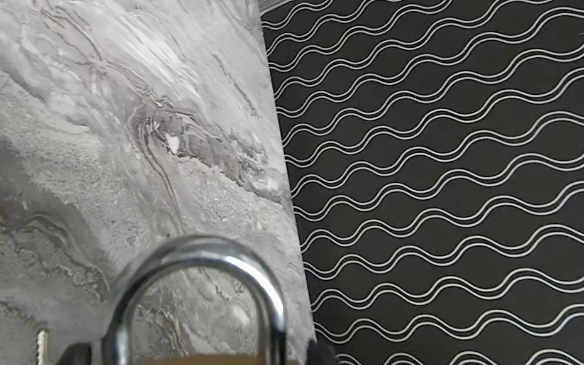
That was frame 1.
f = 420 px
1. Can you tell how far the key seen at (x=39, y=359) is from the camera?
22.3 cm.
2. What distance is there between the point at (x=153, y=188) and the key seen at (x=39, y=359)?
15.3 cm.
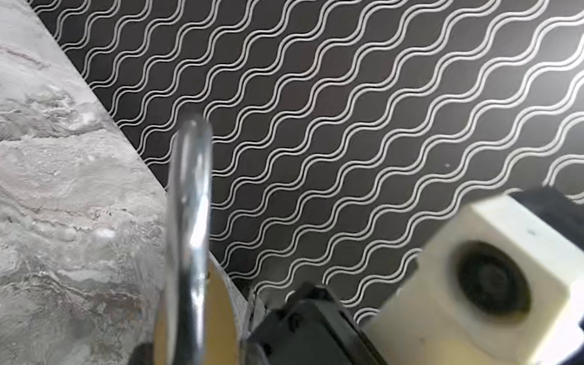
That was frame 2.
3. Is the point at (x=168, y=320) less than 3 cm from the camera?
No.
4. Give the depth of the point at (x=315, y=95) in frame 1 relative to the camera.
72.3 cm.
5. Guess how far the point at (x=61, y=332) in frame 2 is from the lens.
35.8 cm.
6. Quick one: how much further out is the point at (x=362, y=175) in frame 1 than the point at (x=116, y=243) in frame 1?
38.5 cm.
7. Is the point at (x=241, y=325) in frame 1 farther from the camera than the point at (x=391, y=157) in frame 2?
No.
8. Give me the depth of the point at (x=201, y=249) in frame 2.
6.5 cm.
